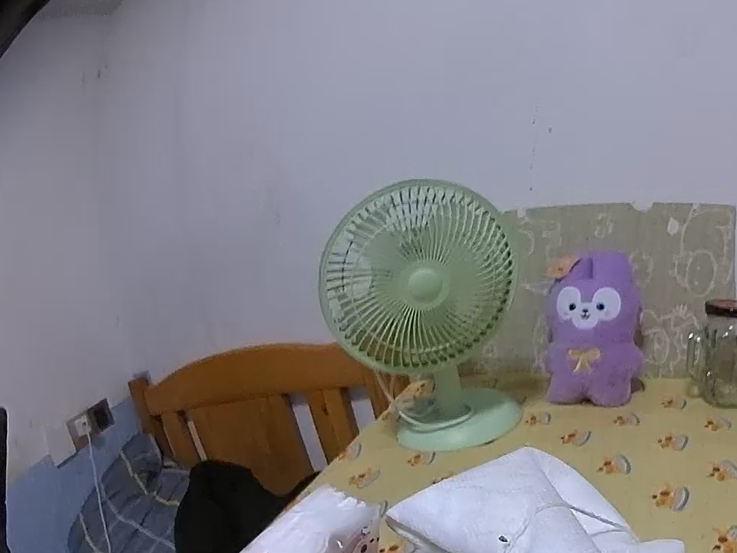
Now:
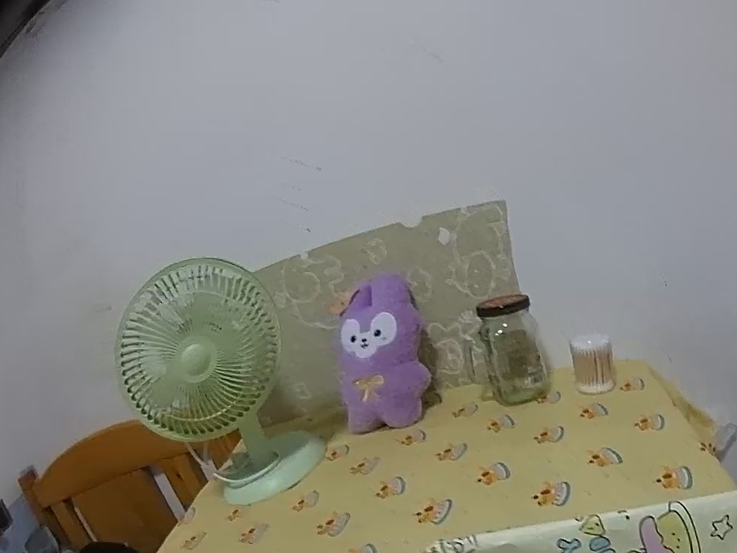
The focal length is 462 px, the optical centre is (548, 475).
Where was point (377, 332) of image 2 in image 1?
[601, 306]
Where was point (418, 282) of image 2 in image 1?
[639, 266]
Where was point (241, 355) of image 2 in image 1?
[472, 293]
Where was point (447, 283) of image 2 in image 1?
[669, 273]
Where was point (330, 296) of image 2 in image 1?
[544, 259]
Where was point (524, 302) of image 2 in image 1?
out of view
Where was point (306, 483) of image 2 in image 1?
[505, 443]
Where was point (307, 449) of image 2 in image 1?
[505, 409]
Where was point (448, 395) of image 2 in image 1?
[651, 385]
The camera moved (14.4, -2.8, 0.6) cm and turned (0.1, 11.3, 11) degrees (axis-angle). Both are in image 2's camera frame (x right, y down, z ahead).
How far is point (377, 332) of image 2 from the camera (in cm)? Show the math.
In image 1: (601, 306)
Lens distortion: too large to triangulate
Estimated depth ~ 58.0 cm
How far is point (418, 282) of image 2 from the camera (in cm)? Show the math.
In image 1: (639, 266)
Lens distortion: too large to triangulate
Estimated depth ~ 62.5 cm
